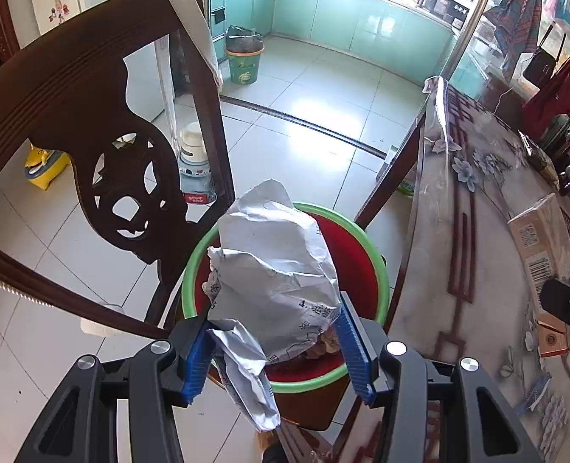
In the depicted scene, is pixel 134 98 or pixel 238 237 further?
pixel 134 98

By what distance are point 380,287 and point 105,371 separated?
11.63 inches

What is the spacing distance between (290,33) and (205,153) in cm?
250.8

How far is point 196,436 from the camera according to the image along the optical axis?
0.66 m

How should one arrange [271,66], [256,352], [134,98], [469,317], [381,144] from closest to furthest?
[256,352]
[469,317]
[134,98]
[381,144]
[271,66]

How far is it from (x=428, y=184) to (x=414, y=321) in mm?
203

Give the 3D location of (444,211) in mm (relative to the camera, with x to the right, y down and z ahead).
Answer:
(201, -25, 285)

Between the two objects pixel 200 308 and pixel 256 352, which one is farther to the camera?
pixel 200 308

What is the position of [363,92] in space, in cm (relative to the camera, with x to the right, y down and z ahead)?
(60.8, -106.6, 174.0)

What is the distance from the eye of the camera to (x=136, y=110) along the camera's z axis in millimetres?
1171

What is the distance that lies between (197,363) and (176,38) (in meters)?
0.39

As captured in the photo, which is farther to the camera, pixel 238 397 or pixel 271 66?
pixel 271 66

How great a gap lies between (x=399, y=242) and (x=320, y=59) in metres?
1.81

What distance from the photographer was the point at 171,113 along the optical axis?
400 mm

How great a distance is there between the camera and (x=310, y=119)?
1473 millimetres

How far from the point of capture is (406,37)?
1682 millimetres

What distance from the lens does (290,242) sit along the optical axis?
0.307 feet

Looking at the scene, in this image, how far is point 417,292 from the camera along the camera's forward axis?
24.4cm

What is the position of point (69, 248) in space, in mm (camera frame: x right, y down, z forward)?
(-1014, 78, 916)

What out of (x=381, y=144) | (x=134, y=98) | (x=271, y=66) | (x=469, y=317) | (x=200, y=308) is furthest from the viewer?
(x=271, y=66)

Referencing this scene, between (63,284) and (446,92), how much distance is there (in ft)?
5.01

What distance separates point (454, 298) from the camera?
0.23 meters

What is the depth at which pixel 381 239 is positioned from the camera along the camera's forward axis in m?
1.13
